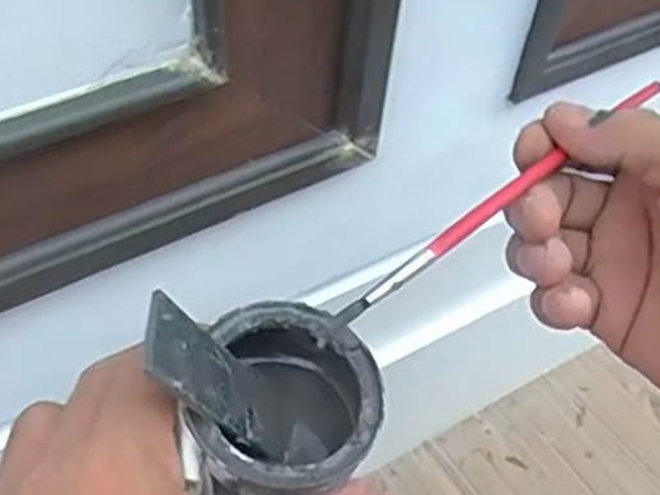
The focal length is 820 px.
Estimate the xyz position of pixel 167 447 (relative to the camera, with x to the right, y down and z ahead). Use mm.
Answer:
(-50, 61, 246)

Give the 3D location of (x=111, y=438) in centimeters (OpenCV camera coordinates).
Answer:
(-6.4, 5.6, 23.7)

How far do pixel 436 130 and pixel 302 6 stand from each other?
0.179 metres

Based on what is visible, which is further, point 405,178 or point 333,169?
point 405,178

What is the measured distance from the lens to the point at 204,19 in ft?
1.074

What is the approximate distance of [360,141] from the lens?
43.3cm

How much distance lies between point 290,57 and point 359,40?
0.034 m

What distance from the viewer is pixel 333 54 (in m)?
0.390

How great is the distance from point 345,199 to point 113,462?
1.104 ft

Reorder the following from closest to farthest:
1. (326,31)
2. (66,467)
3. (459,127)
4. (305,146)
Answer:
(66,467) < (326,31) < (305,146) < (459,127)

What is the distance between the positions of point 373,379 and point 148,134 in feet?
0.546

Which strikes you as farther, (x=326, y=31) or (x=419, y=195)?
(x=419, y=195)

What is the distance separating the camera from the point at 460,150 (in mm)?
521

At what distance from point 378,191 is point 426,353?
332 millimetres

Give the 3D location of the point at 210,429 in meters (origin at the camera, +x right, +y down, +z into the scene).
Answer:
(-0.037, 0.057, 0.253)

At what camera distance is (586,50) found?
502 mm

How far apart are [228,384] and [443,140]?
29.7cm

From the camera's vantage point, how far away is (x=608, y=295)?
0.318 m

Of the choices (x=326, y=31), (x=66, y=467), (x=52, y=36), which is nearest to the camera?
(x=66, y=467)

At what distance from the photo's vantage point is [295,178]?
0.428 m

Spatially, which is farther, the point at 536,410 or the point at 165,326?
the point at 536,410

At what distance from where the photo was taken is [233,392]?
26.7cm

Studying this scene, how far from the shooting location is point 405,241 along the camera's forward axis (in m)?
0.553
